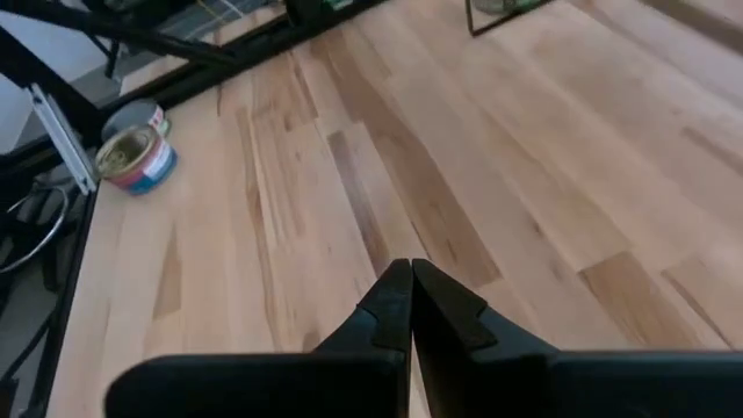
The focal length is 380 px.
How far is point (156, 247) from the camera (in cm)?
40.1
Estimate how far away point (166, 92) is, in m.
0.561
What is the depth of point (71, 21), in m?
0.442
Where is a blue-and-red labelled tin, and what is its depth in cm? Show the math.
Pixel: (135, 158)
Edge pixels: (113, 183), (159, 137)
Apparent span = √((159 − 113)² + (183 − 137)²) = 65 px
Physical span ≈ 7.6 cm
Depth = focal length × physical span ÷ apparent span = 380 × 7.6 ÷ 65 = 44.4 cm
